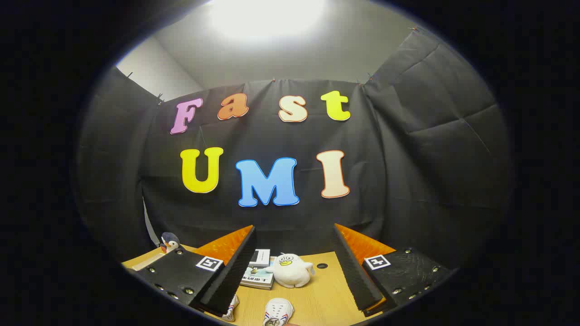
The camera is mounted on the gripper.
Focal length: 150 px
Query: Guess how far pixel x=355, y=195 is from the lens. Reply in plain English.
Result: Pixel x=355, y=195 has a depth from the camera of 82.4 centimeters.
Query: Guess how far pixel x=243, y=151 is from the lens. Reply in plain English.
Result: Pixel x=243, y=151 has a depth from the camera of 88.7 centimeters.
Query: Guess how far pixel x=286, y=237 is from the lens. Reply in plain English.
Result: Pixel x=286, y=237 has a depth from the camera of 80.8 centimeters.
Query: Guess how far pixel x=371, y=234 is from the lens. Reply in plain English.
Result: Pixel x=371, y=234 has a depth from the camera of 72.2 centimeters.
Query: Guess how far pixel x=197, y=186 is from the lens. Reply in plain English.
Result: Pixel x=197, y=186 has a depth from the camera of 83.4 centimeters.
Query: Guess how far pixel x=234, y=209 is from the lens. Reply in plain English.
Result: Pixel x=234, y=209 has a depth from the camera of 82.6 centimeters.
